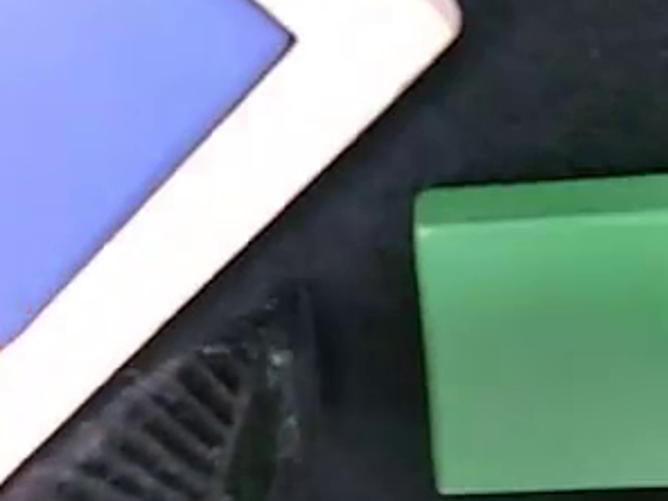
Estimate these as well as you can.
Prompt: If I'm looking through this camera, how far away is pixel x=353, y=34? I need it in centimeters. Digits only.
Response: 9.2

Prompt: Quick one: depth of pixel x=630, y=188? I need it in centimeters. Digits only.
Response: 10.0

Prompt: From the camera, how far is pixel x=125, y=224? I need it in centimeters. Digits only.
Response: 10.6

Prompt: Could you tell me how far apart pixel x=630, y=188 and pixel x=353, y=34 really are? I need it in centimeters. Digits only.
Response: 3.2

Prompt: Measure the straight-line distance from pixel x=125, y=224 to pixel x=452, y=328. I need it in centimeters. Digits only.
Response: 3.5

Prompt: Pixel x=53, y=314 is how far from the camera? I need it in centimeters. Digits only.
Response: 11.2

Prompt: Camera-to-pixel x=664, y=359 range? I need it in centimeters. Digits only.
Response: 10.5

